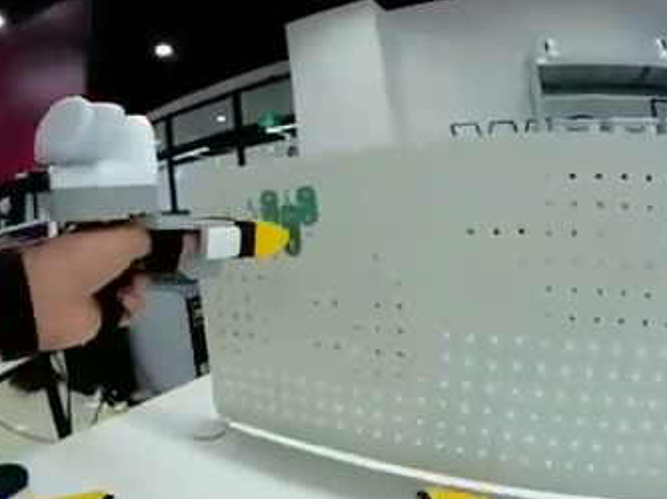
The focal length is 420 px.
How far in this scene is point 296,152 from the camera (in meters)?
2.916

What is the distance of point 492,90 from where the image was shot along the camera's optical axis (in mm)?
2560

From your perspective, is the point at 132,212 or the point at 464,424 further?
the point at 464,424

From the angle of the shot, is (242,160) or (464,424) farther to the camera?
(242,160)

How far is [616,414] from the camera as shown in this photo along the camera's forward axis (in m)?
0.327

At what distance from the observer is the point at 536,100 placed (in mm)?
1870

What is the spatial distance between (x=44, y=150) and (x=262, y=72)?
4.103 metres

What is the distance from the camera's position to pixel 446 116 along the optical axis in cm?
273.3

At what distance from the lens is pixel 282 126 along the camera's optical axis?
384.9 cm

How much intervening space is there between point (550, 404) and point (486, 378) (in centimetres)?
7.5

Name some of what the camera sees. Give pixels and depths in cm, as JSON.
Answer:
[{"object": "mounted hooks", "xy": [288, 210], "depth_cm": 48.9}]

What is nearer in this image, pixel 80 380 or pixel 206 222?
pixel 206 222

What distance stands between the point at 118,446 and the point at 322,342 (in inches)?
13.61

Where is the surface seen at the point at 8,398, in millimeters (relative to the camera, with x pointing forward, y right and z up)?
(2253, -2330, -1037)

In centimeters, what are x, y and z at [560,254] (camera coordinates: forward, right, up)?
(35.0, 21.0, 0.1)

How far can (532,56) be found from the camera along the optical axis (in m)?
1.858

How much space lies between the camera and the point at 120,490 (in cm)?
40.4

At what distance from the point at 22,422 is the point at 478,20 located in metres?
4.016
